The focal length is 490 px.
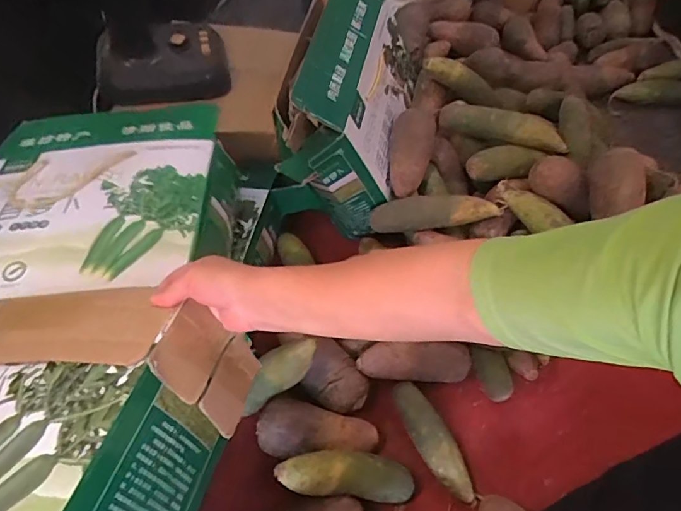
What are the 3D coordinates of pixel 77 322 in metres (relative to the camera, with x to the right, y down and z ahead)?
(-0.248, 0.063, 0.482)

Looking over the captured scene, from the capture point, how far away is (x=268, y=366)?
0.70m

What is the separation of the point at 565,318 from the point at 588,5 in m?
1.47

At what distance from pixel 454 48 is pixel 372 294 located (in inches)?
37.76

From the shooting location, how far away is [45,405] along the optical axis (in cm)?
42.2

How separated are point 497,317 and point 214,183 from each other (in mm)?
517

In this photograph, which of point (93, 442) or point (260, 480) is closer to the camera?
point (93, 442)

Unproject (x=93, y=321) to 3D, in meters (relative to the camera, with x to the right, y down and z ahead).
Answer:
(-0.232, 0.062, 0.478)

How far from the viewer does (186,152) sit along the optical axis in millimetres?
738

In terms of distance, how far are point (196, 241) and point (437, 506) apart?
1.623 ft

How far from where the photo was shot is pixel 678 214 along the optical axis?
0.711 feet

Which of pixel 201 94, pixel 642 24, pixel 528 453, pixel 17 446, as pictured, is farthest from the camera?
pixel 642 24

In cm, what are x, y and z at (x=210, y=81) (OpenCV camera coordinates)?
(-25.4, -34.6, 99.3)

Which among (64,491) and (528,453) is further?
(528,453)

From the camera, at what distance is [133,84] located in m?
0.99

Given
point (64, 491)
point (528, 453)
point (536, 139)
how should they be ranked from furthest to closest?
point (536, 139) → point (528, 453) → point (64, 491)

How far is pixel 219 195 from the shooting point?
2.404ft

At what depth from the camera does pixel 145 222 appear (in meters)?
0.65

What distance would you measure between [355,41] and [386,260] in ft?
1.81

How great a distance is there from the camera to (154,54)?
39.02 inches

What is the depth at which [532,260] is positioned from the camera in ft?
0.95

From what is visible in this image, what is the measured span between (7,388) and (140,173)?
1.106ft
